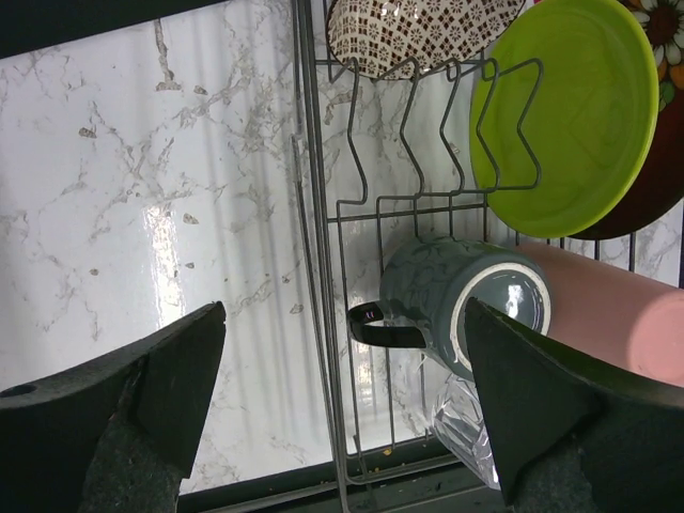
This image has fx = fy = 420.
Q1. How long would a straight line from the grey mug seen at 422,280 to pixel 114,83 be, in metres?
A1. 0.241 metres.

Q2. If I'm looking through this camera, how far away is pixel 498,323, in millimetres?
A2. 116 millimetres.

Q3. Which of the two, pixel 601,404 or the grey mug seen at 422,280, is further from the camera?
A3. The grey mug seen at 422,280.

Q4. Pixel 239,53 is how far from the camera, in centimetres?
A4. 29.3 centimetres.

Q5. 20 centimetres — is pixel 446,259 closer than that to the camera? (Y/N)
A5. N.

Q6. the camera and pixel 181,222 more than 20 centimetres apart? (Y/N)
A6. Y.

